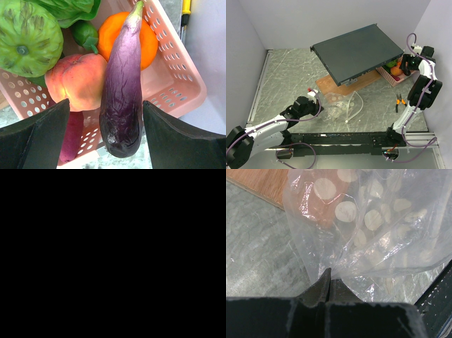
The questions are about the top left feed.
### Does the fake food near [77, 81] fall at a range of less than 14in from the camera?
Yes.

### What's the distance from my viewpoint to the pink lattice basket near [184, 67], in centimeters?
Approximately 17.5cm.

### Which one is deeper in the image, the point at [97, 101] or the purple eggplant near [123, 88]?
The point at [97, 101].

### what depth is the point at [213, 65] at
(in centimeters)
Approximately 17.4cm.

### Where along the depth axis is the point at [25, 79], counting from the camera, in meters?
Approximately 0.225m.

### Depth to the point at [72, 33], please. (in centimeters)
Approximately 19.6cm.

